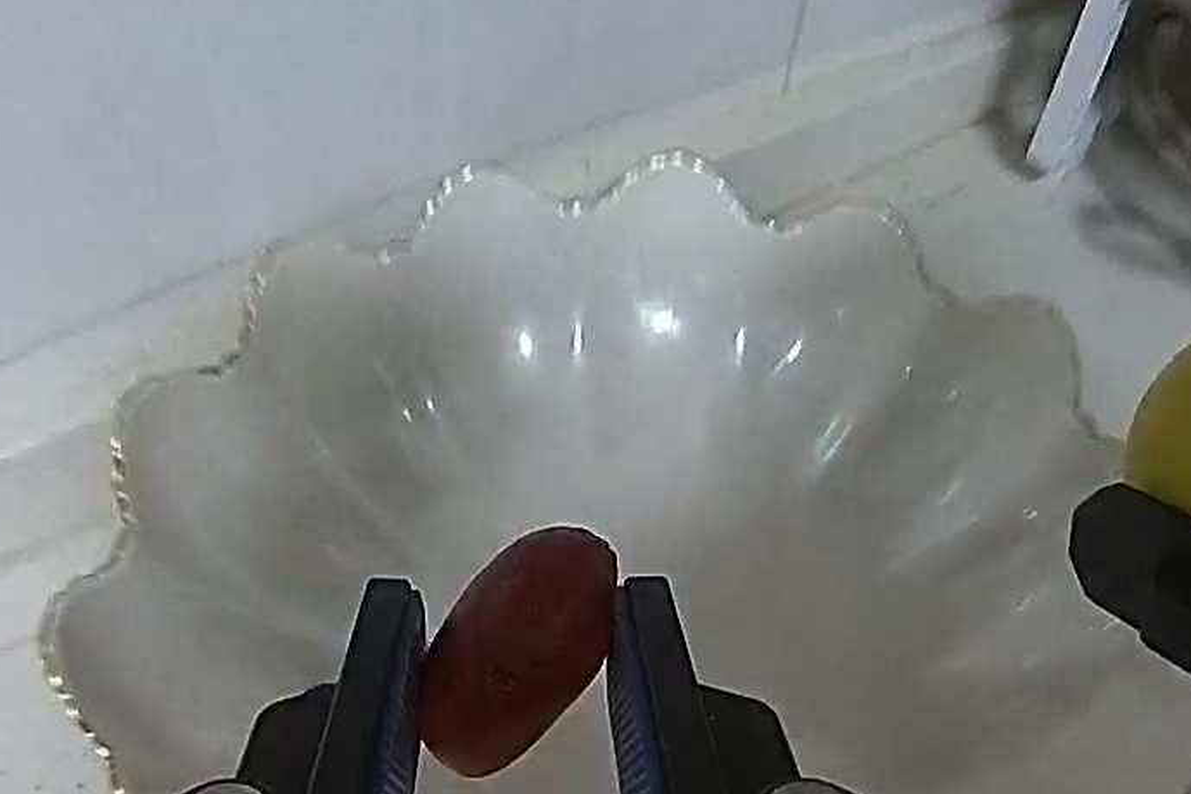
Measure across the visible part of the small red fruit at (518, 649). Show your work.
True span: about 1.8 cm
Edge pixels: (458, 598), (578, 700)
Span in the image = sqrt((578 - 458)^2 + (700 - 598)^2) = 157 px
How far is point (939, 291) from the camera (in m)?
0.304
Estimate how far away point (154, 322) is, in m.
0.293
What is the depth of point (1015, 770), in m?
0.242
